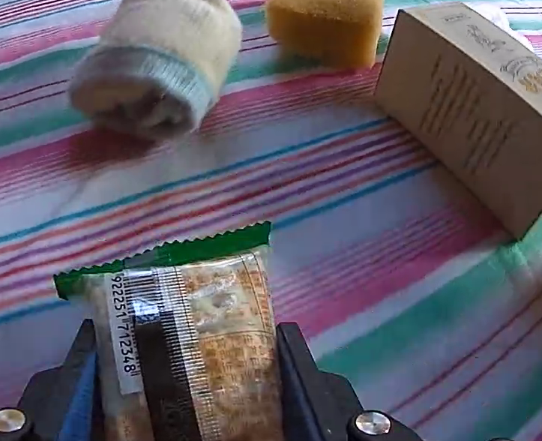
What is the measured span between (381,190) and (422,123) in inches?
1.69

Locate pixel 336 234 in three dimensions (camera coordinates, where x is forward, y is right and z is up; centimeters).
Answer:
(16.1, 2.3, -0.5)

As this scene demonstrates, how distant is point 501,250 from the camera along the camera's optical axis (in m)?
0.17

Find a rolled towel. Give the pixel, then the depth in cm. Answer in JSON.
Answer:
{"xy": [157, 61], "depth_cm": 14.8}

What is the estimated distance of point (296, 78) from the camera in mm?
215

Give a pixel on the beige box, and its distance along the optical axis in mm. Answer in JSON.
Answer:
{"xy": [483, 109], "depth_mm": 165}

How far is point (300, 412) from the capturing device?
0.09m

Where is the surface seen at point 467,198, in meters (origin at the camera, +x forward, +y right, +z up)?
(0.183, 0.084, 0.009)

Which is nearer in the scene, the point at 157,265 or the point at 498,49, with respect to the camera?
the point at 157,265

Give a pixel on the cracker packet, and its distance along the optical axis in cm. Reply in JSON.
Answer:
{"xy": [199, 409], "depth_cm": 9.2}

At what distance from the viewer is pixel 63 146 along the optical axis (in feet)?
0.54

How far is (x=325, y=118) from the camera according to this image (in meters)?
0.20

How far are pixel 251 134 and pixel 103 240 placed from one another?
7.5 cm

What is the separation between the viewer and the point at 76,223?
144 millimetres

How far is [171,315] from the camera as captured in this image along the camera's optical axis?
0.10 metres

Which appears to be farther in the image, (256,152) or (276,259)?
(256,152)

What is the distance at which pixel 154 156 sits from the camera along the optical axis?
168mm

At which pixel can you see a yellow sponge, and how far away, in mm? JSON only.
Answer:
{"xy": [326, 12], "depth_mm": 203}

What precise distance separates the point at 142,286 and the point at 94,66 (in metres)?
0.09

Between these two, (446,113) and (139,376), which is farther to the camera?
(446,113)

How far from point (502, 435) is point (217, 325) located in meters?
0.10
